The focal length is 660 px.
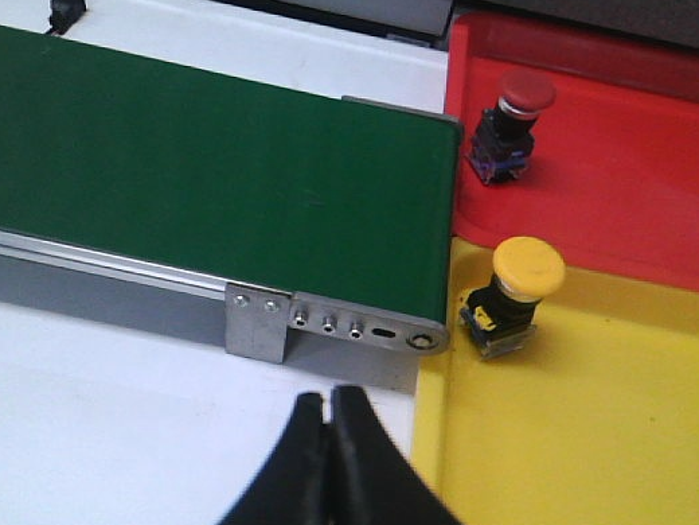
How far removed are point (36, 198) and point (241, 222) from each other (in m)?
0.104

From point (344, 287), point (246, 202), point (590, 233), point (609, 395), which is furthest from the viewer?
point (590, 233)

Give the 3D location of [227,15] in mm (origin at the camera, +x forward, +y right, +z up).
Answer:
(563, -104, 210)

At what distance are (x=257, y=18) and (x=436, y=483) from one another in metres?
0.414

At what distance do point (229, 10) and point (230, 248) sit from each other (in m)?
0.315

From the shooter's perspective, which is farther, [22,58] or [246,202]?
[22,58]

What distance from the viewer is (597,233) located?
18.47 inches

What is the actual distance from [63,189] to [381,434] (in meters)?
0.298

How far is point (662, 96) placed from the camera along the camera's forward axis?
0.572 meters

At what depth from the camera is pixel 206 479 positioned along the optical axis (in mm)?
334

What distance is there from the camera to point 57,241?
0.323 m

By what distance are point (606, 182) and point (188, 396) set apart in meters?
0.341

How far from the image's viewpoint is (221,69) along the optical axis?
521 millimetres

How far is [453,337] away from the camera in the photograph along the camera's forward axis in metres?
0.403

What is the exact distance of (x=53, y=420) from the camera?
0.340 meters

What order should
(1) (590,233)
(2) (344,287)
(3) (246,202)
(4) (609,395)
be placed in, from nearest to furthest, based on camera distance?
(2) (344,287), (3) (246,202), (4) (609,395), (1) (590,233)

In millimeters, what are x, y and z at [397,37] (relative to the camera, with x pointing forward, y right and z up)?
(580, 41, 196)

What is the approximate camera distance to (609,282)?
412 millimetres

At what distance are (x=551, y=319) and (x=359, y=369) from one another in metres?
0.129

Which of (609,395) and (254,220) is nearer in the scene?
(254,220)

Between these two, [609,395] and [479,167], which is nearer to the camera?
[609,395]

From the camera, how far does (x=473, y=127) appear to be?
1.710ft

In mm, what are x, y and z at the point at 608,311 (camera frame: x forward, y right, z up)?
(425, 162, -31)
